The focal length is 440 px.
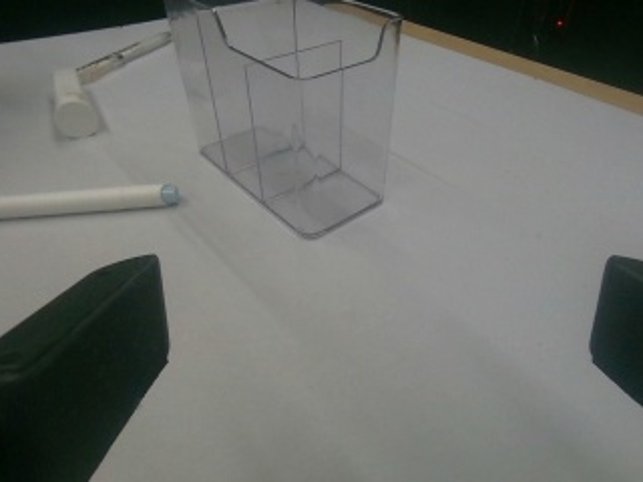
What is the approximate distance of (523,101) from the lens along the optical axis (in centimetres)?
36.7

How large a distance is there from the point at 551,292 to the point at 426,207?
0.082 metres

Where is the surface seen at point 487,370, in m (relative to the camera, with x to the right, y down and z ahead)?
(0.067, 0.052, 0.174)

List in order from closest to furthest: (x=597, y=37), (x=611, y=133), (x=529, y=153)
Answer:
(x=529, y=153)
(x=611, y=133)
(x=597, y=37)

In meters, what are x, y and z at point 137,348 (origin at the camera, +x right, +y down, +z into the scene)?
(-0.032, 0.019, 0.076)

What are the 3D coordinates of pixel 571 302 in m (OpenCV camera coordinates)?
(0.117, 0.029, 0.201)

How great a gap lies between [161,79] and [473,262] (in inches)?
13.00

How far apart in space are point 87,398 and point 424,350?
143 millimetres

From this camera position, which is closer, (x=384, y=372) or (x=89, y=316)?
(x=89, y=316)

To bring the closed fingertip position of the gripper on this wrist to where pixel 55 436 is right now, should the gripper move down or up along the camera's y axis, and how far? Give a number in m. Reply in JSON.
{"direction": "down", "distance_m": 0.019}

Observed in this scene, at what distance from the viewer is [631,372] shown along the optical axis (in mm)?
78

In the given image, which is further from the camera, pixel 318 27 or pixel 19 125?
pixel 19 125

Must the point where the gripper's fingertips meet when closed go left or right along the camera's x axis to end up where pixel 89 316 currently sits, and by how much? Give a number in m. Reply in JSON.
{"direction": "left", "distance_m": 0.046}

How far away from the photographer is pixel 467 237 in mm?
235

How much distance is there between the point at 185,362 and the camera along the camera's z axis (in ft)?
0.582

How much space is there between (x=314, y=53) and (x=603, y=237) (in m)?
0.185

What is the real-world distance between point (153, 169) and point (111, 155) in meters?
0.038

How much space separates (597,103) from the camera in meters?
0.365

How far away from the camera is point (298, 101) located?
0.180m

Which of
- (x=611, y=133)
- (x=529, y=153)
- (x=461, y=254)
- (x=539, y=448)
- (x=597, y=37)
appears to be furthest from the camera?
(x=597, y=37)

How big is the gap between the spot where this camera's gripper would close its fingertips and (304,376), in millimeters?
79

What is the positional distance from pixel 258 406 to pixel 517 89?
1.175 feet

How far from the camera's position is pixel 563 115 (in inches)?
13.67

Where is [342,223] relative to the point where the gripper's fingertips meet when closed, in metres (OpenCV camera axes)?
(0.000, -0.016, 0.131)

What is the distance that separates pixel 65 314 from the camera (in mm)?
65

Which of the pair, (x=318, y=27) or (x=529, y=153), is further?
(x=529, y=153)

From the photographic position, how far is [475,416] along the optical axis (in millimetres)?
160
